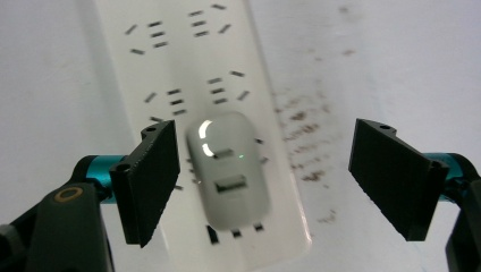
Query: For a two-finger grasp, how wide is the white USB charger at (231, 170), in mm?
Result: 40 millimeters
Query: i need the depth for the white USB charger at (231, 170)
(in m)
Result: 0.148 meters
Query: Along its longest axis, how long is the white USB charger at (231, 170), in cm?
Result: 6.8 centimeters
